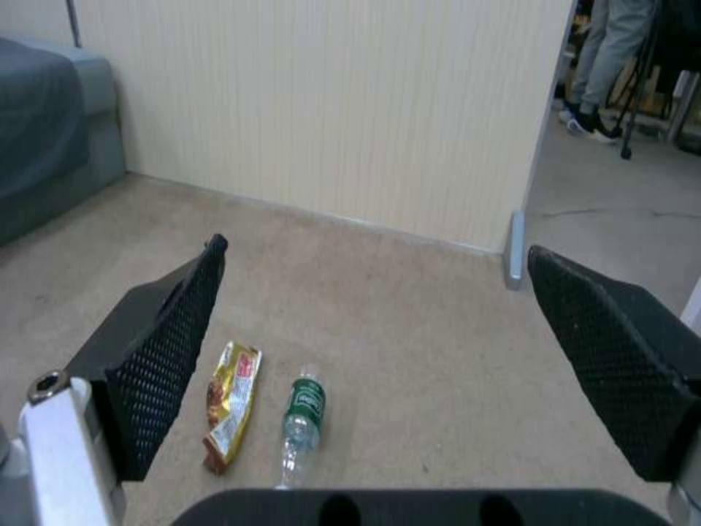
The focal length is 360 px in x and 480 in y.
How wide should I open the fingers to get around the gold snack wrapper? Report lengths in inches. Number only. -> 2.8
